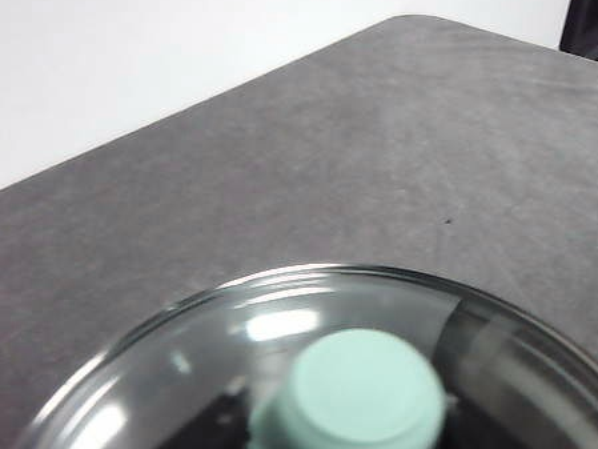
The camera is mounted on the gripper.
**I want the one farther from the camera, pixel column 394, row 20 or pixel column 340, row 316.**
Pixel column 394, row 20

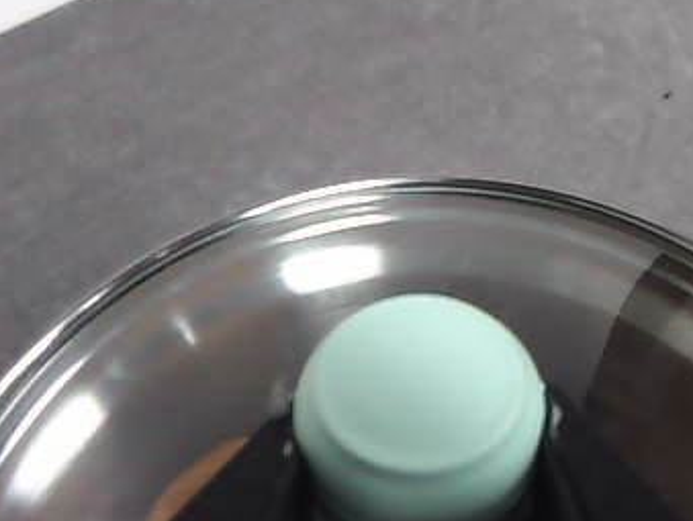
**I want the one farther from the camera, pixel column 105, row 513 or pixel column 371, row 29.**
Pixel column 371, row 29

